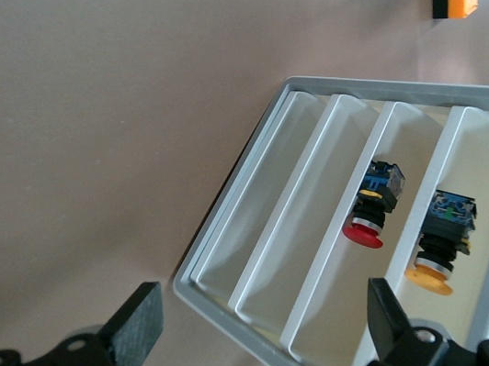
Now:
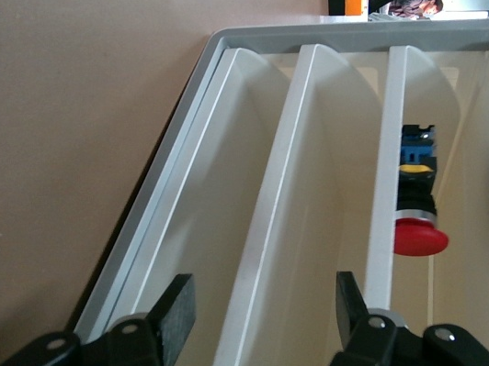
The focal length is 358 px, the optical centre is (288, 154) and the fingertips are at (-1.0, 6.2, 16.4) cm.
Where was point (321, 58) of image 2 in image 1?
[344, 103]
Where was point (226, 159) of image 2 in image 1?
[285, 163]
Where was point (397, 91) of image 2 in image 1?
[376, 137]
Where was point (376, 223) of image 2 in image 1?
[332, 223]
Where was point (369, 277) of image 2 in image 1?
[319, 253]
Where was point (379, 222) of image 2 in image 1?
[334, 223]
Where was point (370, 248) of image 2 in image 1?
[326, 237]
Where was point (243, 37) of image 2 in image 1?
[300, 84]
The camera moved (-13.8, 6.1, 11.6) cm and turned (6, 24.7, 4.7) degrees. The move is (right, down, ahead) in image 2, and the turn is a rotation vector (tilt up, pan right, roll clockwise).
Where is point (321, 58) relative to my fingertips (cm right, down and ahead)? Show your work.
Same point in image 1: (344, 103)
Lens distortion: small
Without the rotation = (344, 103) rotated by (-6, -24.7, -4.7) degrees = (184, 142)
Shift in x = 184 - 321 = -137 px
Pixels from centre = 184 - 288 = -104 px
Depth = (focal length * move right - pixels from centre * move ahead) / shift = (358 * (-13.8) - (-104) * 11.6) / (-137) = (-4940.4 - (-1206.4)) / (-137) = -3734 / (-137) = 27.3 cm
Right of the camera = (x - centre x) * depth / focal length = (321 - 288) * 27.3 / 358 = 2.5 cm
Down from the camera = (y - centre y) * depth / focal length = (58 - 154) * 27.3 / 358 = -7.3 cm
Offset = (right, down, depth) - fingertips = (2.5, -7.3, 27.3) - (-1.0, 6.2, 16.4) = (3.5, -13.5, 10.9) cm
Between the fingers? no
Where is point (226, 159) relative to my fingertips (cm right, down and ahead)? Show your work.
Same point in image 1: (285, 163)
Lens distortion: small
Without the rotation = (285, 163) rotated by (-6, -24.7, -4.7) degrees = (122, 211)
Shift in x = 122 - 226 = -104 px
Pixels from centre = 122 - 288 = -166 px
Depth = (focal length * move right - pixels from centre * move ahead) / shift = (358 * (-13.8) - (-166) * 11.6) / (-104) = (-4940.4 - (-1925.6)) / (-104) = -3014.8 / (-104) = 29.0 cm
Right of the camera = (x - centre x) * depth / focal length = (226 - 288) * 29.0 / 358 = -5.0 cm
Down from the camera = (y - centre y) * depth / focal length = (159 - 154) * 29.0 / 358 = 0.4 cm
Offset = (right, down, depth) - fingertips = (-5.0, 0.4, 29.0) - (-1.0, 6.2, 16.4) = (-4.0, -5.8, 12.6) cm
Between the fingers? no
